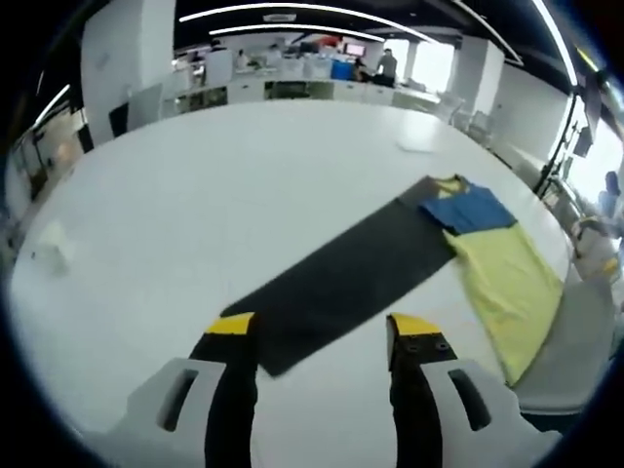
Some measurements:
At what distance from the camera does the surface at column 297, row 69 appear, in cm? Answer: Somewhere near 175.0 cm.
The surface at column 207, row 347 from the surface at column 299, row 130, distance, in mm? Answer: approx 589 mm
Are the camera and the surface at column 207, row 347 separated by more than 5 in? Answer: No.
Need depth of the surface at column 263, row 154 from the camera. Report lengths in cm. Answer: Looks like 43.0 cm.
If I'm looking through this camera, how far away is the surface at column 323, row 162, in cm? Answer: Looks like 42.3 cm.
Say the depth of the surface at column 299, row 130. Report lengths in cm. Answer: Approximately 55.2 cm.
